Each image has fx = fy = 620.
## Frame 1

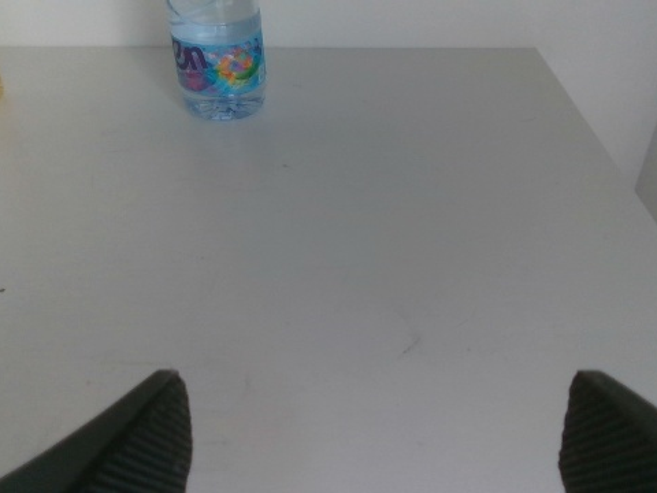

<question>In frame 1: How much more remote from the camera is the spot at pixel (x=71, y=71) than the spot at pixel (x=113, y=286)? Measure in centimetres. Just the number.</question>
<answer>22.6</answer>
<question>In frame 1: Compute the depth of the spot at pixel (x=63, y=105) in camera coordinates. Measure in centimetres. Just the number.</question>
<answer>50.3</answer>
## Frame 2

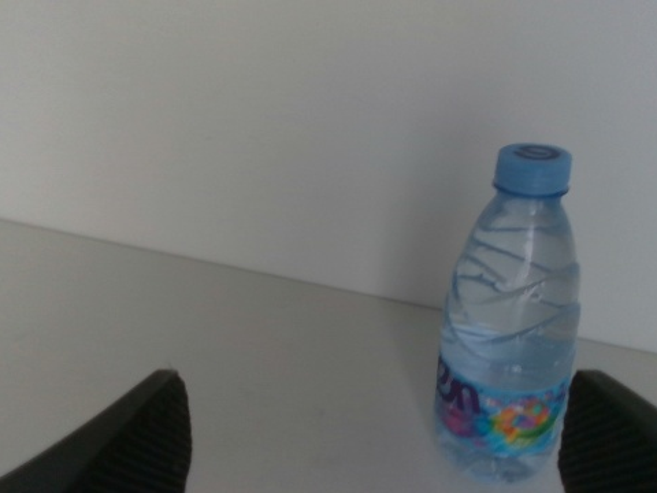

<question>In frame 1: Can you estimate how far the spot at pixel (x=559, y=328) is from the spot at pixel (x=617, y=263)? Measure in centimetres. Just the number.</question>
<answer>7.2</answer>
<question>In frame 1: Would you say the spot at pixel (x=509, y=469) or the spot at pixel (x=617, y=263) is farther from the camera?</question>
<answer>spot at pixel (x=617, y=263)</answer>
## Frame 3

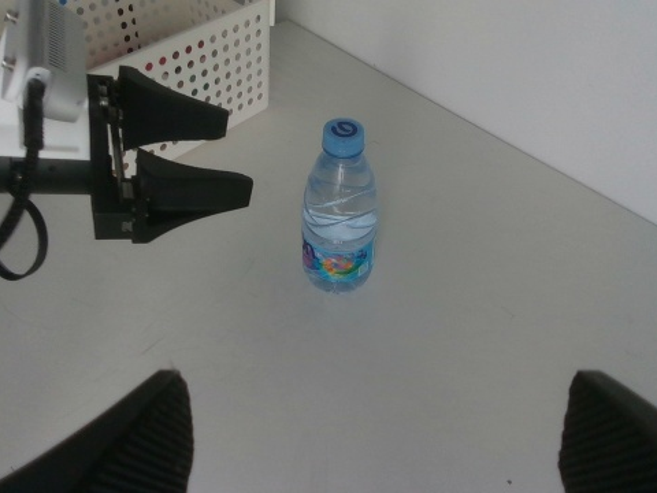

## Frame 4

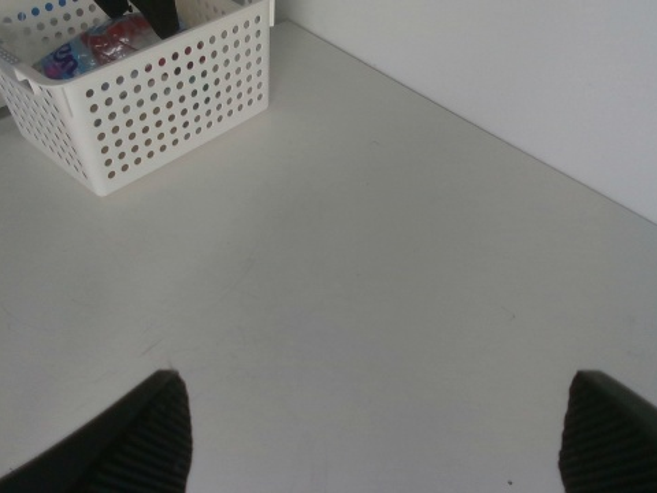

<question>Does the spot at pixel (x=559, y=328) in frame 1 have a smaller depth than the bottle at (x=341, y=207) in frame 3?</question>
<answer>yep</answer>
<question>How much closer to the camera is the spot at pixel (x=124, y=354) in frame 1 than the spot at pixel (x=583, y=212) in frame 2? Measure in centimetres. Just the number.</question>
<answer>10.4</answer>
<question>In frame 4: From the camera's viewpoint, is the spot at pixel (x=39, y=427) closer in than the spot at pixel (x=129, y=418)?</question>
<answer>nope</answer>
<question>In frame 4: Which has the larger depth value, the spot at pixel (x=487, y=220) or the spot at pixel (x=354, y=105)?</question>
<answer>spot at pixel (x=354, y=105)</answer>
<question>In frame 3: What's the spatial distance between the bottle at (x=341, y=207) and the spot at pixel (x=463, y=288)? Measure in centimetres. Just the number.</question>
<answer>16.8</answer>
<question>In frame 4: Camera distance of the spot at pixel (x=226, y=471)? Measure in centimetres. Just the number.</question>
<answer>43.8</answer>
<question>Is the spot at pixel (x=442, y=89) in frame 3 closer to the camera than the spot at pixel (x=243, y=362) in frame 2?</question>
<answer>nope</answer>
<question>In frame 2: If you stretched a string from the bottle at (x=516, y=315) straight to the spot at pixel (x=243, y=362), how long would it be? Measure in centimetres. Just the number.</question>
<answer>19.6</answer>
